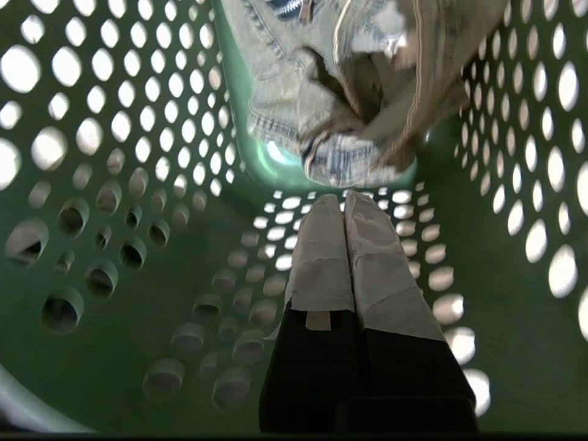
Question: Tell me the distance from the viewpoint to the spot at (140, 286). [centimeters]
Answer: 28.1

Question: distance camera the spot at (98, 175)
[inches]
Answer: 10.8

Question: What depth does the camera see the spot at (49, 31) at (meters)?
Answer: 0.223

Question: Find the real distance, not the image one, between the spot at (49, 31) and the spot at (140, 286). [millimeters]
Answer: 165

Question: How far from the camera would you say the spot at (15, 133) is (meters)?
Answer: 0.211

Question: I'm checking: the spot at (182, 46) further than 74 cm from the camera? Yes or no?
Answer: no

